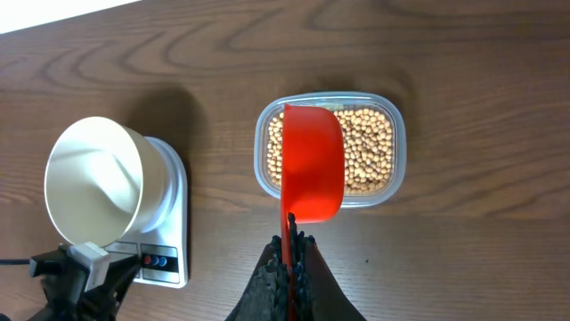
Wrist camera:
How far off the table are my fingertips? 11.3 inches
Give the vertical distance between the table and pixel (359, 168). 2.3 inches
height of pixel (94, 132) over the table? 3.4 inches
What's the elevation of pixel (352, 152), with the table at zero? 2.2 inches
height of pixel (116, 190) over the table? 1.3 inches
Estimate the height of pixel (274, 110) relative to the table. 2.8 inches
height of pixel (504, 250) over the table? 0.0 inches
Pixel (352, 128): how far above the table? 2.1 inches
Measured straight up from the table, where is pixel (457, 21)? 0.0 inches
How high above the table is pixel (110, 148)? 2.1 inches
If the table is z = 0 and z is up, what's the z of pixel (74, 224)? 3.4 inches
